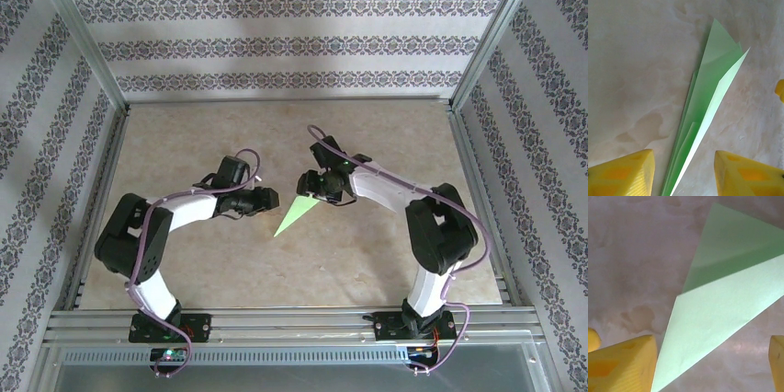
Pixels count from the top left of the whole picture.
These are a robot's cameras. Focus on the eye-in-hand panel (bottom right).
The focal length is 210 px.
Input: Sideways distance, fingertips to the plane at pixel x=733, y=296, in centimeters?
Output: 1.4 centimeters to the right
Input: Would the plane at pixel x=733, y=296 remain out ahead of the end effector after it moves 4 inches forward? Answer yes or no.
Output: no
